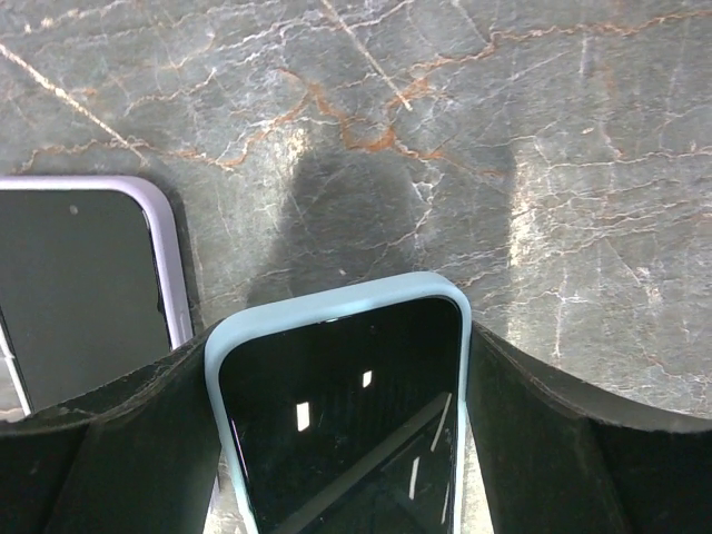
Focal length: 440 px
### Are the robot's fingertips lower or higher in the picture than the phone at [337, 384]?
higher

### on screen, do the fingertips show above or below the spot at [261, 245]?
below

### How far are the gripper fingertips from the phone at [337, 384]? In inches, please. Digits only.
1.1

